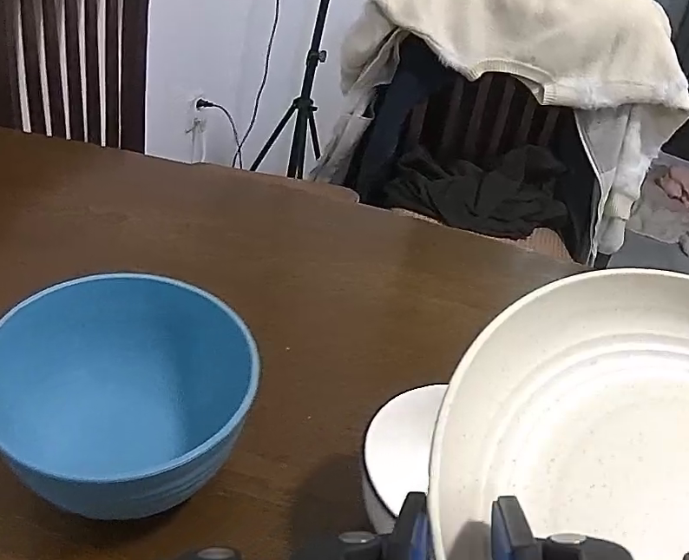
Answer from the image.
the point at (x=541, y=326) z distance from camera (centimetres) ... 19
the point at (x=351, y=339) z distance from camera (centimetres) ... 47
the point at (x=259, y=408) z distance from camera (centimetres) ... 39
